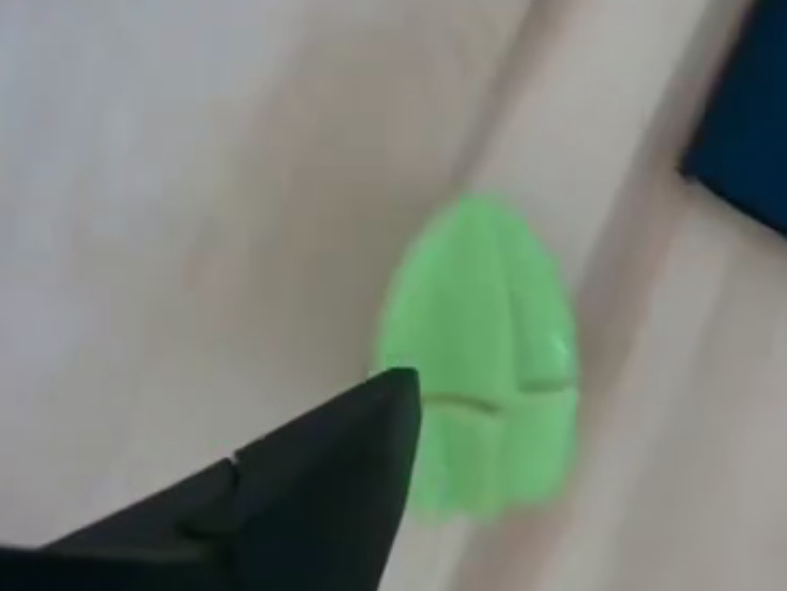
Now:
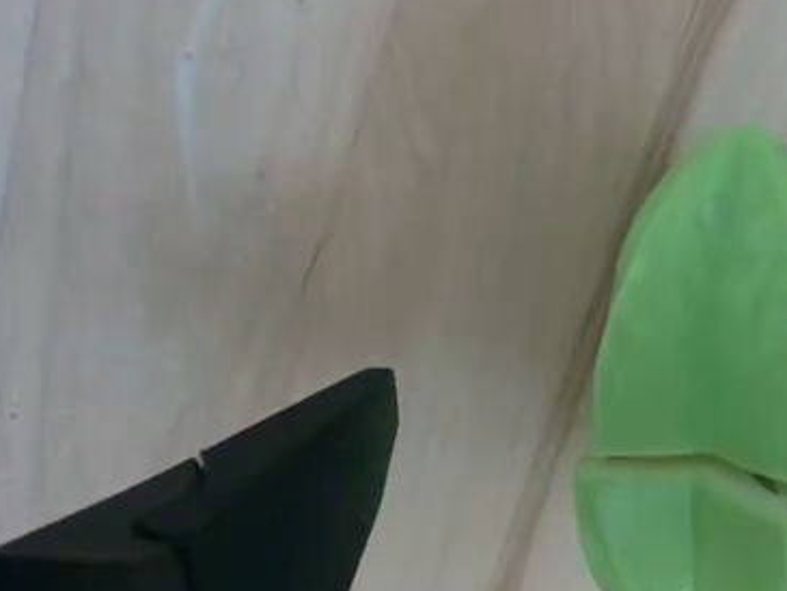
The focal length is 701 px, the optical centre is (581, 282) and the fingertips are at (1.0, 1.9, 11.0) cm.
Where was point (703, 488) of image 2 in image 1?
[447, 412]
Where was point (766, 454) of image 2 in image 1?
[482, 387]
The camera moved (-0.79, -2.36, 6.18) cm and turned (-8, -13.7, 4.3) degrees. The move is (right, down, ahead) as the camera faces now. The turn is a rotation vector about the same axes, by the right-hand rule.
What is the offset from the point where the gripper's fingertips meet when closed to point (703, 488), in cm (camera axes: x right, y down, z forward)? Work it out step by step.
Match in image 1: (447, 412)
Lens distortion: small
Corrected for the turn = (447, 412) rotated by (8, 13.7, -4.3) degrees = (623, 314)
Disparity in y = 314 - 488 = -174 px
Pixels from centre = 314 - 282 = 32 px
Depth = (focal length * move down - pixels from centre * move ahead) / disparity = (701 * (-2.36) - 32 * 6.18) / (-174) = (-1654.36 - 197.76) / (-174) = -1852.12 / (-174) = 10.6 cm
Right of the camera = (x - centre x) * depth / focal length = (703 - 581) * 10.6 / 701 = 1.8 cm
Down from the camera = (y - centre y) * depth / focal length = (488 - 282) * 10.6 / 701 = 3.1 cm
Offset = (right, down, depth) - fingertips = (1.8, 3.1, 10.6) - (1.0, 1.9, 11.0) = (0.8, 1.2, -0.4) cm
Between the fingers? maybe
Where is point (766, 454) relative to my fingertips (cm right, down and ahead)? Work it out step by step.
Match in image 1: (482, 387)
Lens distortion: small
Corrected for the turn = (482, 387) rotated by (8, 13.7, -4.3) degrees = (655, 288)
Disparity in y = 288 - 454 = -166 px
Pixels from centre = 288 - 282 = 6 px
Depth = (focal length * move down - pixels from centre * move ahead) / disparity = (701 * (-2.36) - 6 * 6.18) / (-166) = (-1654.36 - 37.08) / (-166) = -1691.44 / (-166) = 10.2 cm
Right of the camera = (x - centre x) * depth / focal length = (766 - 581) * 10.2 / 701 = 2.7 cm
Down from the camera = (y - centre y) * depth / focal length = (454 - 282) * 10.2 / 701 = 2.5 cm
Offset = (right, down, depth) - fingertips = (2.7, 2.5, 10.2) - (1.0, 1.9, 11.0) = (1.7, 0.6, -0.8) cm
Between the fingers? yes
